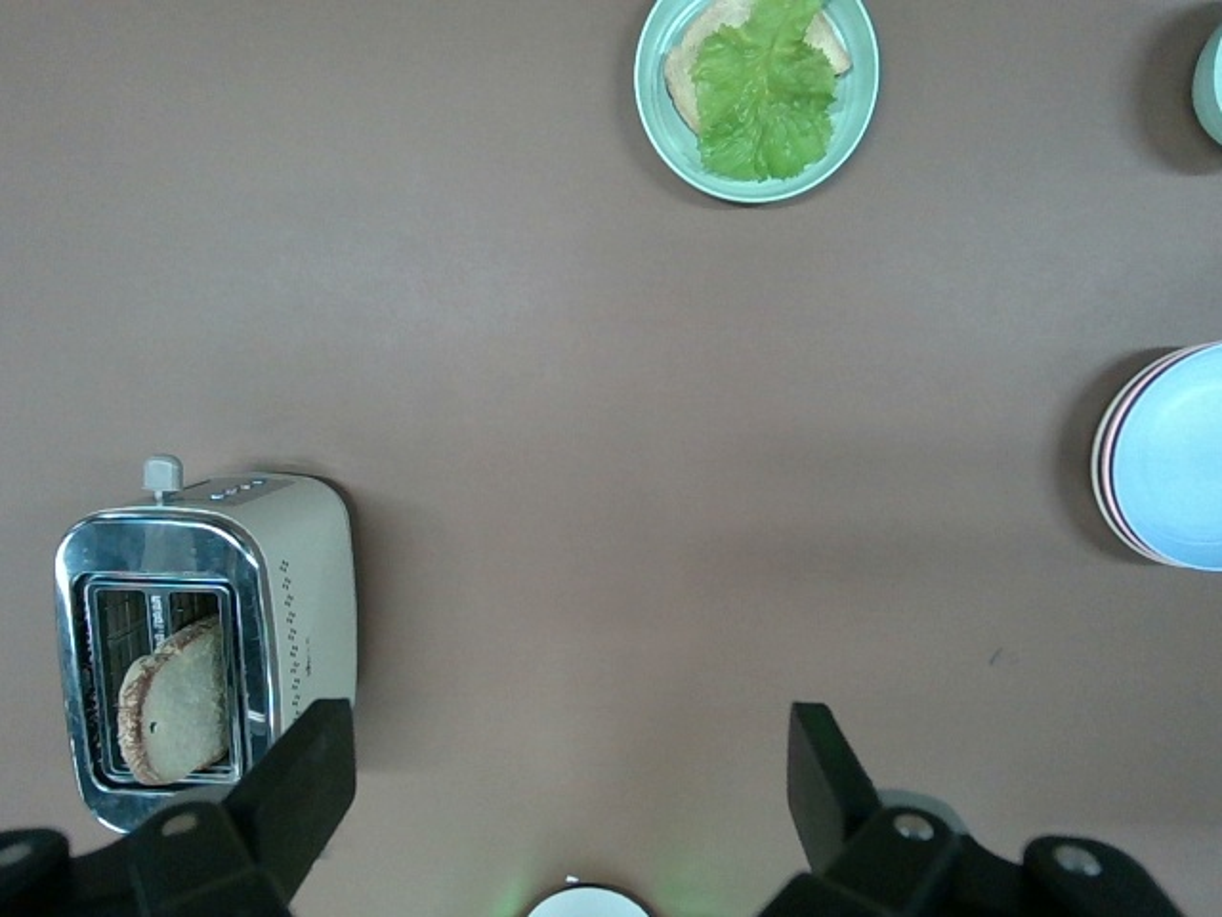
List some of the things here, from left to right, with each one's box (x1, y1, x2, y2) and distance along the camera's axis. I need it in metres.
- silver toaster: [55, 457, 357, 833]; 0.531 m
- bread slice: [116, 617, 229, 785]; 0.501 m
- light blue bowl: [634, 0, 880, 204]; 0.601 m
- bread slice: [664, 0, 852, 134]; 0.590 m
- green lettuce leaf: [691, 0, 836, 180]; 0.593 m
- turquoise plate: [1111, 344, 1222, 571]; 0.637 m

